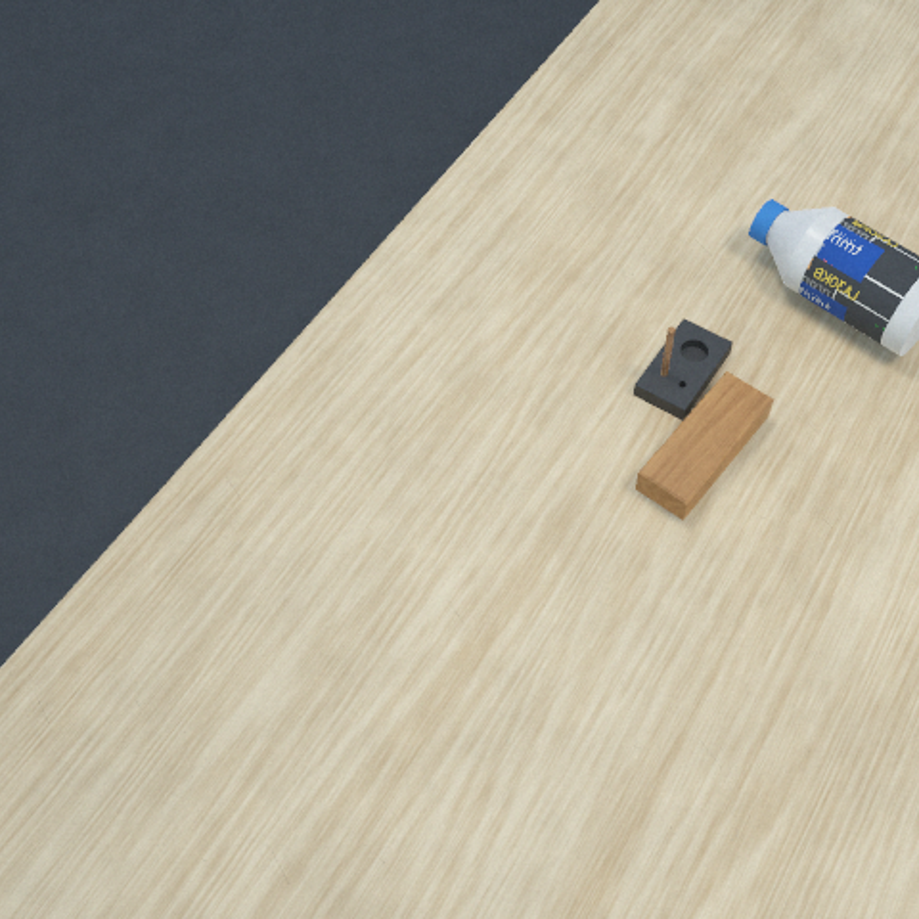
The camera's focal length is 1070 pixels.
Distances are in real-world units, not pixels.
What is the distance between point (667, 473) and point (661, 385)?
8 cm
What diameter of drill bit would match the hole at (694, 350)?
2 cm
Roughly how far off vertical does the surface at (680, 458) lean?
90°
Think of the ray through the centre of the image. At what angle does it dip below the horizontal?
58°
